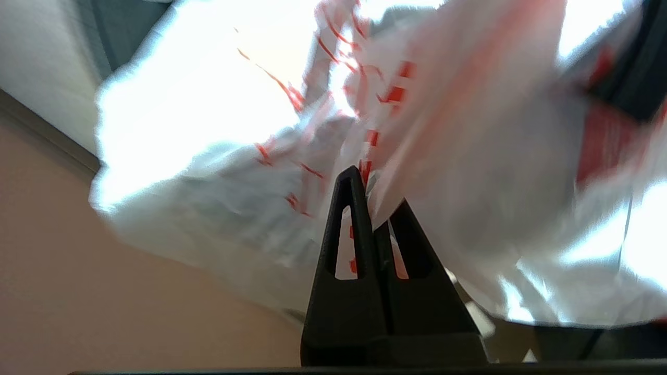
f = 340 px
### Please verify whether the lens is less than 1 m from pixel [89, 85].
yes

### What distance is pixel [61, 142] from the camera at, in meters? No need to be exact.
0.56 m

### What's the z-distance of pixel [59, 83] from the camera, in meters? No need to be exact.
0.51 m

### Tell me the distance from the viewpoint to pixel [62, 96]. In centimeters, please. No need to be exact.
52 cm

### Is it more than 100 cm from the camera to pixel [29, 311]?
no

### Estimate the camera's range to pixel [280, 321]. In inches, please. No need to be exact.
23 in

